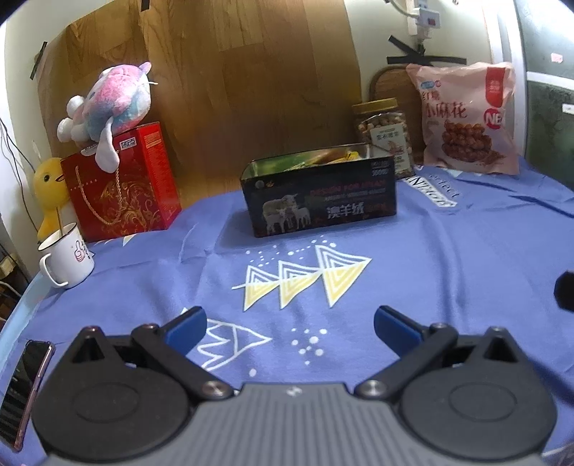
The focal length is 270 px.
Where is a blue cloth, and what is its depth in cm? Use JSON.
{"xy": [477, 262], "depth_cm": 23.0}
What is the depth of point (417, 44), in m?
0.411
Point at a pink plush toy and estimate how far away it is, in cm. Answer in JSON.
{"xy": [118, 101], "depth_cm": 30.6}
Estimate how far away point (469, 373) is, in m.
0.054
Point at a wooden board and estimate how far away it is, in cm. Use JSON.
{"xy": [254, 78], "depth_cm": 43.2}
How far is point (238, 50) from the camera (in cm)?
39.7
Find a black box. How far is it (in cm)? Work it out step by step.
Pixel: (335, 185)
Edges: (245, 200), (394, 175)
Span in the image = sqrt((394 - 245)^2 + (200 - 175)^2) = 151 px
Real span: about 19.4 cm
Distance from the camera = focal length * real span / span in the image = 270 * 19.4 / 151 = 34.7 cm
